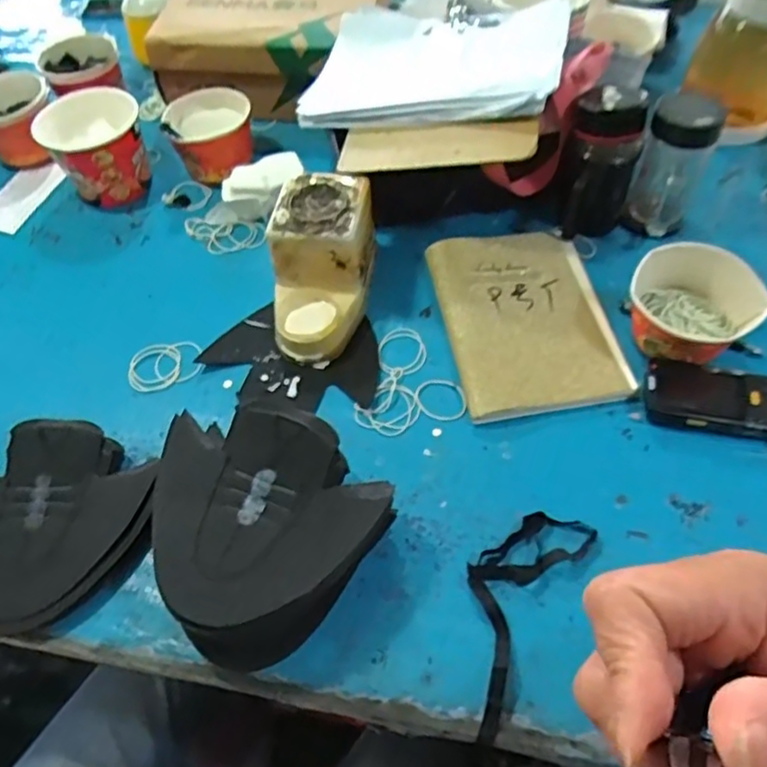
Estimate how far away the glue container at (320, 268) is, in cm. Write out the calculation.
Opposite edges: (313, 172), (330, 361)
Physical span ≈ 21.2 cm
Span in pixels = √((330 − 313)² + (361 − 172)²) = 190 px
Focal length ≈ 640 px
Distance = focal length × physical span ÷ span in pixels = 640 × 21.2 ÷ 190 = 71.4 cm
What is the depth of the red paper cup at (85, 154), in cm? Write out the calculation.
Opposite edges: (102, 86), (102, 208)
Physical span ≈ 16.5 cm
Span in pixels = 208 − 86 = 122 px
Distance = focal length × physical span ÷ span in pixels = 640 × 16.5 ÷ 122 = 86.6 cm
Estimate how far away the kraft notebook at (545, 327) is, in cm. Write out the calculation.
Opposite edges: (507, 235), (556, 411)
Physical span ≈ 20.3 cm
Span in pixels = √((556 − 507)² + (411 − 235)²) = 183 px
Distance = focal length × physical span ÷ span in pixels = 640 × 20.3 ÷ 183 = 71.0 cm
